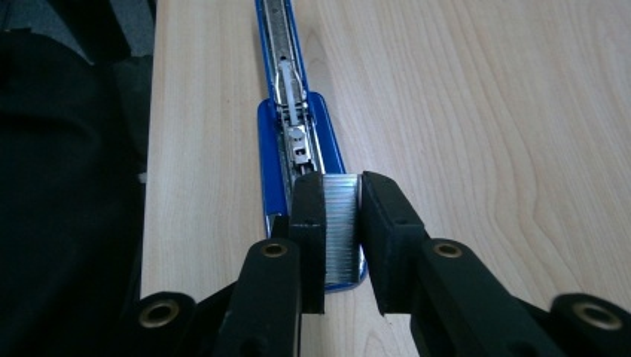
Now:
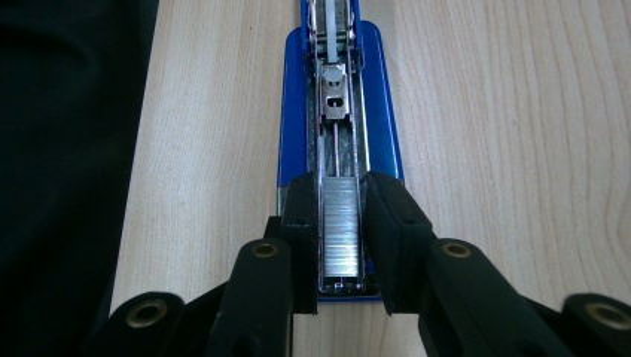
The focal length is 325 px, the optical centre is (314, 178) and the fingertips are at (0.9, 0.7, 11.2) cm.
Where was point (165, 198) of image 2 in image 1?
[176, 236]
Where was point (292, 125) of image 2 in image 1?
[270, 169]
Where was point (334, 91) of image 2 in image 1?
[298, 144]
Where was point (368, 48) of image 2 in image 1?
[317, 110]
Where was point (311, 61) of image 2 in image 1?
[279, 124]
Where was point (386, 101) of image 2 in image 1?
[334, 146]
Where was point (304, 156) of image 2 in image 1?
[282, 191]
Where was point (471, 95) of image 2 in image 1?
[392, 137]
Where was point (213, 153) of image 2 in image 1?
[210, 197]
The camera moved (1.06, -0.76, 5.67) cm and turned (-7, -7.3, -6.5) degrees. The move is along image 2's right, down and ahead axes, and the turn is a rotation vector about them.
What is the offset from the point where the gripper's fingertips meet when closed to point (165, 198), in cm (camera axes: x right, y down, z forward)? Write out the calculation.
Same point in image 1: (176, 236)
Lens distortion: small
Corrected for the turn = (176, 236) rotated by (7, 7.3, 6.5) degrees = (221, 181)
Parallax in x = 221 - 165 = 56 px
Pixels from centre = 221 - 314 = -93 px
Depth = (focal length * move right - pixels from centre * move ahead) / parallax = (325 * 1.06 - (-93) * 5.67) / 56 = (344.5 - (-527.31)) / 56 = 871.81 / 56 = 15.6 cm
Right of the camera = (x - centre x) * depth / focal length = (165 - 314) * 15.6 / 325 = -7.2 cm
Down from the camera = (y - centre y) * depth / focal length = (198 - 178) * 15.6 / 325 = 1.0 cm
From the fingertips = (right, down, depth) - fingertips = (-7.2, 1.0, 15.6) - (0.9, 0.7, 11.2) = (-8.1, 0.3, 4.4) cm
Between the fingers? no
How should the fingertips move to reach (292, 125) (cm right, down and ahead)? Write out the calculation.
Same point in image 1: (270, 169)
Lens distortion: small
Corrected for the turn = (270, 169) rotated by (7, 7.3, 6.5) degrees = (315, 127)
Parallax in x = 315 - 292 = 23 px
Pixels from centre = 315 - 314 = 1 px
Depth = (focal length * move right - pixels from centre * move ahead) / parallax = (325 * 1.06 - 1 * 5.67) / 23 = (344.5 - 5.67) / 23 = 338.83 / 23 = 14.7 cm
Right of the camera = (x - centre x) * depth / focal length = (292 - 314) * 14.7 / 325 = -1.0 cm
Down from the camera = (y - centre y) * depth / focal length = (125 - 178) * 14.7 / 325 = -2.4 cm
From the fingertips = (right, down, depth) - fingertips = (-1.0, -2.4, 14.7) - (0.9, 0.7, 11.2) = (-1.9, -3.1, 3.5) cm
Between the fingers? no
